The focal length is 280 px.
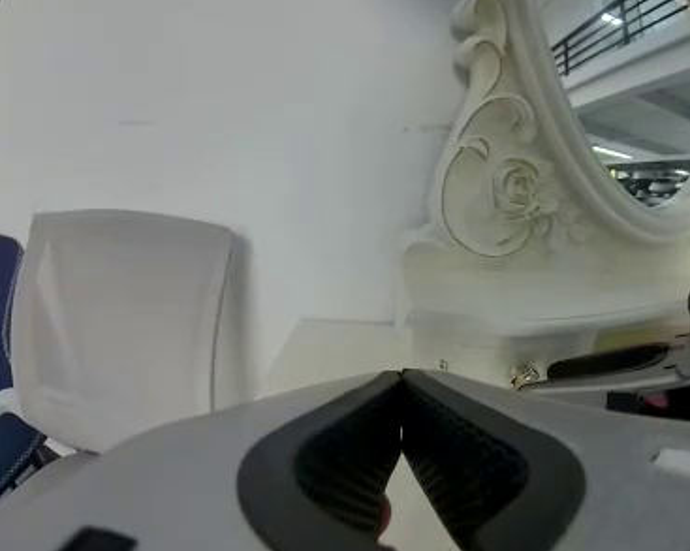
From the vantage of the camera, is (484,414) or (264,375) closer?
(484,414)

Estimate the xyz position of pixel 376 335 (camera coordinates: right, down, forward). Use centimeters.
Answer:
(3.8, 7.5, 35.2)

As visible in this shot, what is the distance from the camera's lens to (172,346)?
320 mm

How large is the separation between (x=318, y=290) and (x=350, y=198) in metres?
0.125

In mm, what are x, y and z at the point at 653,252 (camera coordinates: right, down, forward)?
(428, -11, 257)

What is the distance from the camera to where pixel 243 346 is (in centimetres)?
41.4

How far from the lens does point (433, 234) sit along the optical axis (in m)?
0.289

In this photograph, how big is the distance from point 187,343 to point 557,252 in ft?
1.456

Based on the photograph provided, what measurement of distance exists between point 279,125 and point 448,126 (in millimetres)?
210

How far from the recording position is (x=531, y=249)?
0.926 ft

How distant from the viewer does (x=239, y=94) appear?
31.5 cm

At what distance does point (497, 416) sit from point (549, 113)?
1.038ft

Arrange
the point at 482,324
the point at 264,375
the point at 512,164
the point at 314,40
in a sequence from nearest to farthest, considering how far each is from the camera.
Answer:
the point at 482,324
the point at 512,164
the point at 314,40
the point at 264,375

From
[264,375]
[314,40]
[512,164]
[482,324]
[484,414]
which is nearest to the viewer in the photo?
[484,414]

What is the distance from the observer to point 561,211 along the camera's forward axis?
0.264m

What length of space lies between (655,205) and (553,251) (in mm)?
207

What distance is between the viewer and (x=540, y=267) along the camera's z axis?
0.289m

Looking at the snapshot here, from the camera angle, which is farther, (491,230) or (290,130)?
(290,130)

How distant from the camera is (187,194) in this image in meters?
0.362

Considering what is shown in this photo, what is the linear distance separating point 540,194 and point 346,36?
30.7 centimetres

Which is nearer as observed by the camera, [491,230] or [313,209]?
[491,230]

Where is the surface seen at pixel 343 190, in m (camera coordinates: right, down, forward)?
(-0.004, -0.101, 0.334)

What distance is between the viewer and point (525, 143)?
0.805 feet
